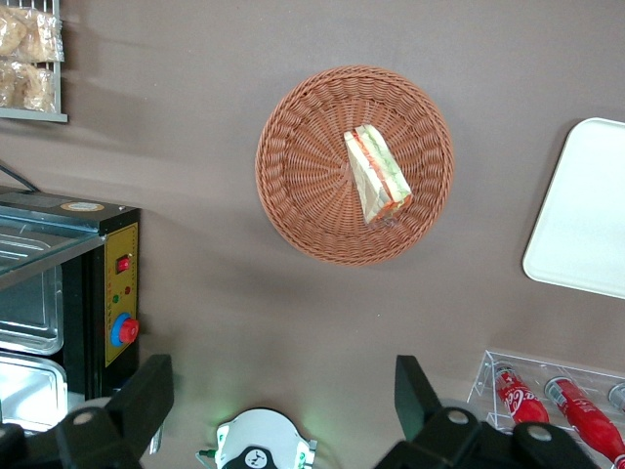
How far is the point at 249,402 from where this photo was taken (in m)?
0.751

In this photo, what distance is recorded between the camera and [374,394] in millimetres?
725

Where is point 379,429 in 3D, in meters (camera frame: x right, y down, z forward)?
(0.127, 0.375, 0.745)

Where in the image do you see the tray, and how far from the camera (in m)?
(586, 215), 0.605 m

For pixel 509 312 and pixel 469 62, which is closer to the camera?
pixel 469 62

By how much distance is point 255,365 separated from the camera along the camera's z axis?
72.8cm

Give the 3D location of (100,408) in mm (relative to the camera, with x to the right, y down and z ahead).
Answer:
(-63, 50, 110)

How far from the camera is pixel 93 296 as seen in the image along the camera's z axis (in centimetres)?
57.2

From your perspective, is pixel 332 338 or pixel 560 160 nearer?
pixel 560 160

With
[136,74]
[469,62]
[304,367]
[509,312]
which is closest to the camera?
[469,62]

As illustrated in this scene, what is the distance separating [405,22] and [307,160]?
0.249 meters

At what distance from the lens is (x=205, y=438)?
78.2 centimetres

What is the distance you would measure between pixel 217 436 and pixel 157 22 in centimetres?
76.4

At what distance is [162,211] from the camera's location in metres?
0.661

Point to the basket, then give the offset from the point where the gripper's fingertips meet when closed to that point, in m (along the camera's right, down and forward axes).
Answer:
(303, 186), offset (-0.007, -0.139, 0.452)

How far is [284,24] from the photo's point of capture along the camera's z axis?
570 millimetres

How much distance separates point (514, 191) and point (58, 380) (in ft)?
2.655

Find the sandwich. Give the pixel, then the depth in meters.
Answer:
(375, 175), 0.517 meters

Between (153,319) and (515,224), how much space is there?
0.668m

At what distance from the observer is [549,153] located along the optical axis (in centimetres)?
58.8
